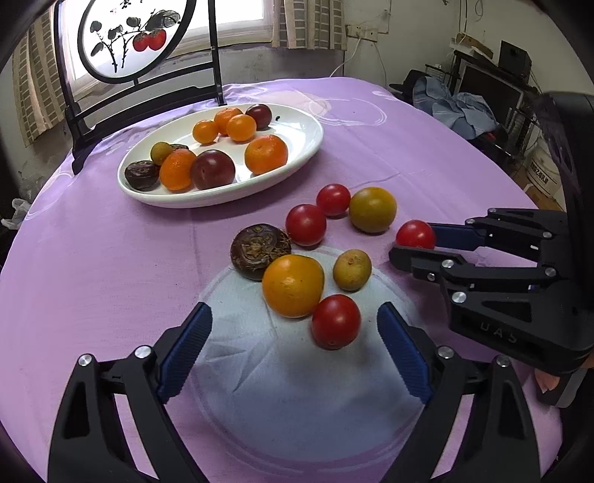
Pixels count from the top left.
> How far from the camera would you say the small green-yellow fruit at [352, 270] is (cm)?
13.7
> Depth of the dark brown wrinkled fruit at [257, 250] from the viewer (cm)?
14.8
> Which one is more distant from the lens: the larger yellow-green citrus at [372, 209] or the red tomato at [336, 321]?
larger yellow-green citrus
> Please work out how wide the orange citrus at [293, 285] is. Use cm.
3.6
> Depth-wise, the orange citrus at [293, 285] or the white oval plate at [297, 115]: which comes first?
orange citrus
